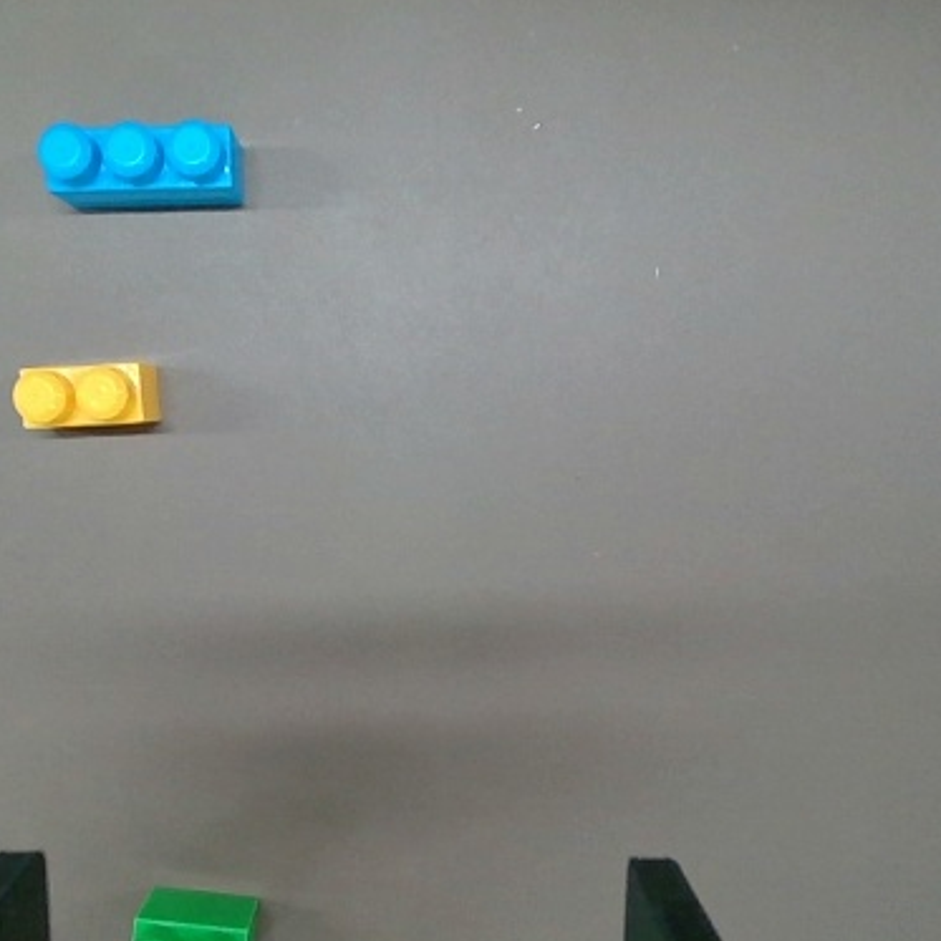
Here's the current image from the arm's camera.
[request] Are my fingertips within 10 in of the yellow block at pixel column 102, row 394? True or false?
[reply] False
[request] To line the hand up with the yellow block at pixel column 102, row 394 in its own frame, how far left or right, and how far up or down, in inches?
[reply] Left by 5.6 in and up by 3.5 in
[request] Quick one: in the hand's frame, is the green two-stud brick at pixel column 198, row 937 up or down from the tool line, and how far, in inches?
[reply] Down by 7.9 in
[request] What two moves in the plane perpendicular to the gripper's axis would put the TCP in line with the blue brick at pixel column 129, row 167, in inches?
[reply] Left by 4.9 in and up by 7.9 in
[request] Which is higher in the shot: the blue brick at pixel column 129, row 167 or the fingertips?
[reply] The blue brick at pixel column 129, row 167
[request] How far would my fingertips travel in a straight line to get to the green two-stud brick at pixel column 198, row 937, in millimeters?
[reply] Around 410 mm
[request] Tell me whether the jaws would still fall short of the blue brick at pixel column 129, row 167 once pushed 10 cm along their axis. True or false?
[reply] True
